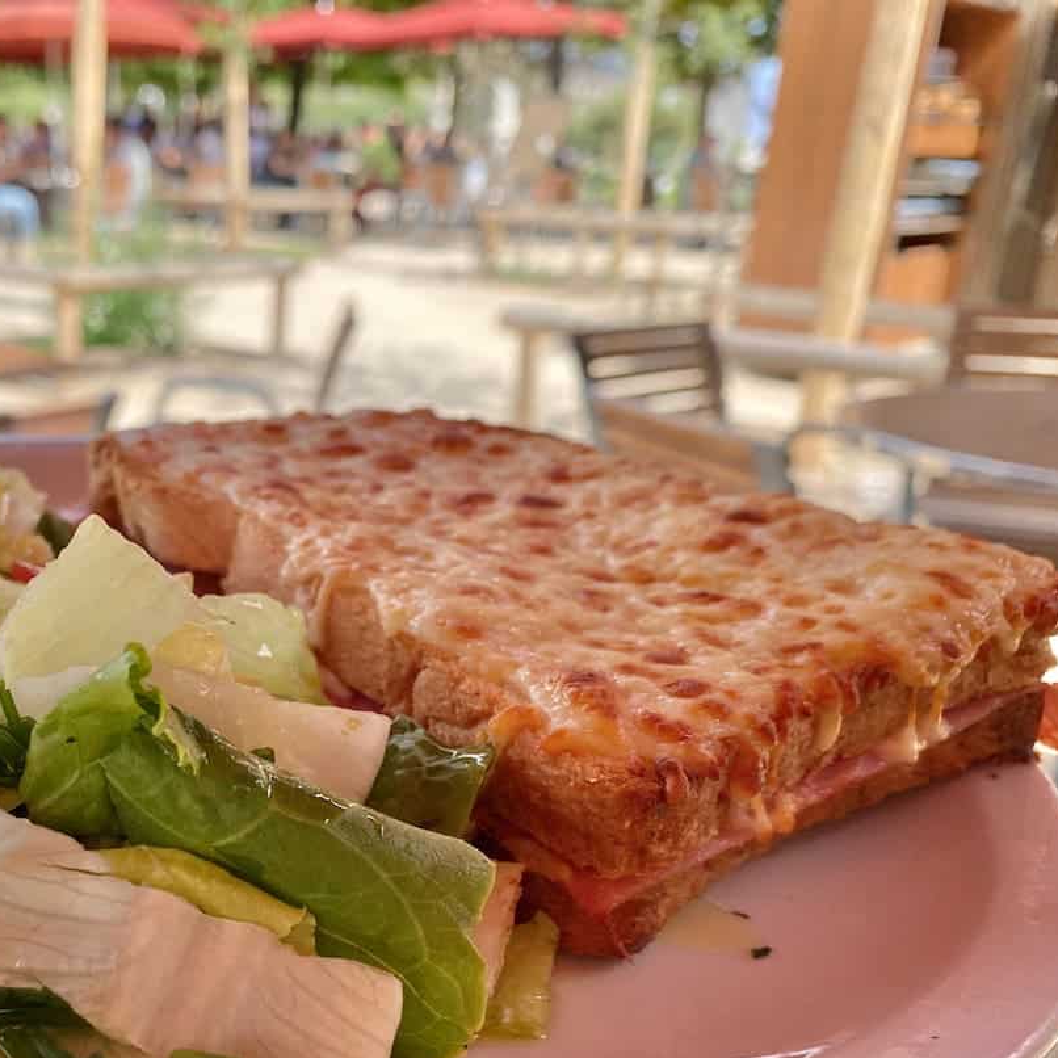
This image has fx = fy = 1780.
Measure the straight-line distance from the spot at pixel column 423, row 852 to the croque-monsieur sandwich at column 617, row 634.
(A) 0.314m
(B) 0.033m
(C) 0.070m
(D) 0.148m
(C) 0.070m
camera to the lettuce leaf at column 275, row 847 distance pls
(A) 0.147m
(B) 0.225m
(B) 0.225m
i need the depth for the croque-monsieur sandwich at column 617, row 634
(A) 0.494m
(B) 0.284m
(B) 0.284m
What's the spatial distance between the lettuce leaf at column 275, row 847 and the spot at pixel column 1002, row 722?
(A) 0.144m
(B) 0.299m
(A) 0.144m
What's the z-distance of the spot at pixel column 1002, row 722 from the camera?
(A) 0.176m
(B) 0.523m
(C) 0.303m
(C) 0.303m
